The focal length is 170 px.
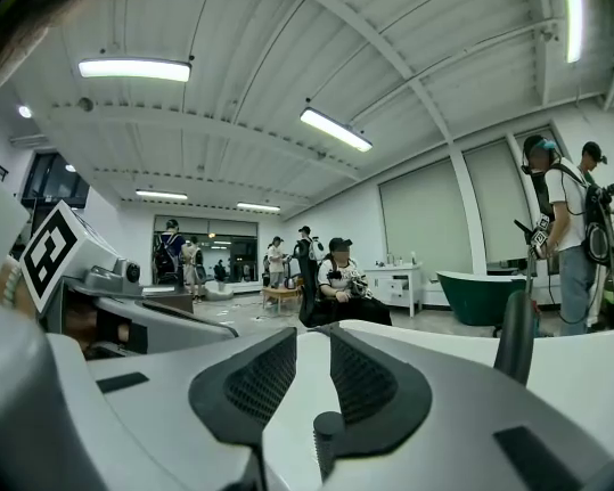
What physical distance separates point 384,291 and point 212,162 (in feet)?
12.828

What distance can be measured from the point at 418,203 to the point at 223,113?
136.09 inches

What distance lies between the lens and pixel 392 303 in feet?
8.439

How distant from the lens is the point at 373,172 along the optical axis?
3.238 metres

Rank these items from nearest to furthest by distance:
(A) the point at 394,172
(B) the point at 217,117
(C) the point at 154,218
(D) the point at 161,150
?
(B) the point at 217,117 < (D) the point at 161,150 < (A) the point at 394,172 < (C) the point at 154,218

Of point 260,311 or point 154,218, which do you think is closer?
point 260,311

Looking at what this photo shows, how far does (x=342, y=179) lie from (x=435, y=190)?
210.9 centimetres

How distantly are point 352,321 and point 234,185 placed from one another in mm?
4052

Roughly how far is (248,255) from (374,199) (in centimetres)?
398.3

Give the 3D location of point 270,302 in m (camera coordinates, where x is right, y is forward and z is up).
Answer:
(-0.881, 3.997, -1.375)

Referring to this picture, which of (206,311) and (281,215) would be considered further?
(281,215)

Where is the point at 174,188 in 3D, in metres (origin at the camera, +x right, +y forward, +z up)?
(-3.171, 3.439, 1.360)

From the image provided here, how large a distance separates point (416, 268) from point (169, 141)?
14.778 ft

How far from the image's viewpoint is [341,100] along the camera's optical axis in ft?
5.863

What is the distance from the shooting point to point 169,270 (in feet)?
6.342

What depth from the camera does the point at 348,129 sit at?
193.2cm

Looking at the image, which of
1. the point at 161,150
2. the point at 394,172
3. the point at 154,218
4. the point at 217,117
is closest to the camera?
the point at 217,117

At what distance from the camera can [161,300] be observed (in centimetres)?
79.9

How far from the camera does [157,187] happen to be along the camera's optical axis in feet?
10.673

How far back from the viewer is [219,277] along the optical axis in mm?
4982

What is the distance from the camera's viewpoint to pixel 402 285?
2324 mm

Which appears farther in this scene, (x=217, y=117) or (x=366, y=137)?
(x=366, y=137)

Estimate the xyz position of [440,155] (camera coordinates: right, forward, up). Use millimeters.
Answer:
(2318, 2338, 1573)
